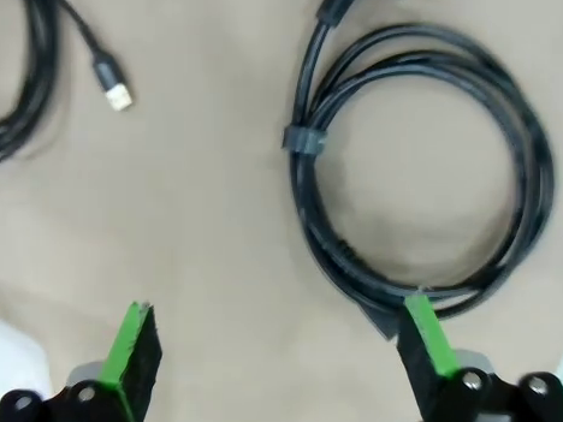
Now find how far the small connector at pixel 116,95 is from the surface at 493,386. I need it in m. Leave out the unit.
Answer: 0.229
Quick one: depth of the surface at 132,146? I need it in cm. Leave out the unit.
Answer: 24.3
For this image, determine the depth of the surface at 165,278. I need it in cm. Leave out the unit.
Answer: 26.6
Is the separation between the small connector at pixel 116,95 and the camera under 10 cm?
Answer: No
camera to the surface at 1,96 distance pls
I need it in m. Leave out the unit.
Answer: 0.244
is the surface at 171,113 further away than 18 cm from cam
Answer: Yes
